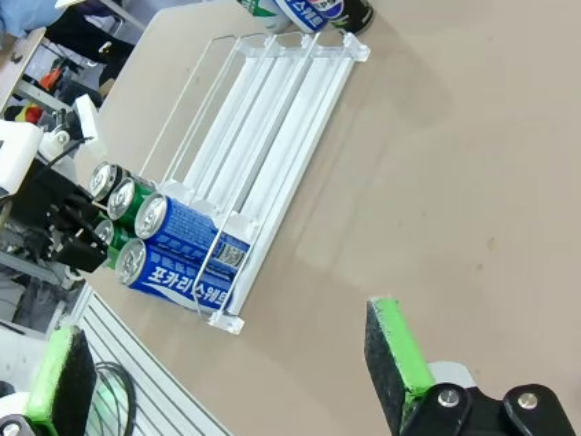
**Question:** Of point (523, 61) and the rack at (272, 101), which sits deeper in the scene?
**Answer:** rack at (272, 101)

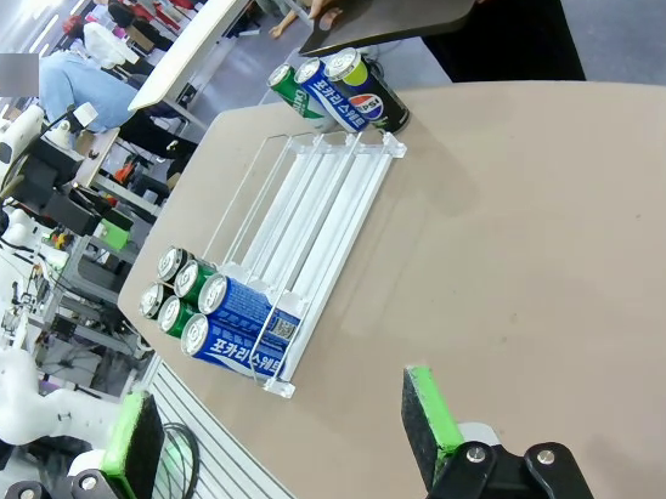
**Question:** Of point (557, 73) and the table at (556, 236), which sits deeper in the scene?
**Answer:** point (557, 73)

